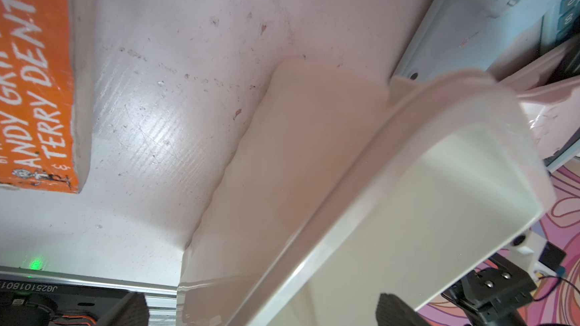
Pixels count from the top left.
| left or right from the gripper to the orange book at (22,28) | Left. |
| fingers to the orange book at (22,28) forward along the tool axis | 0.04 m. |
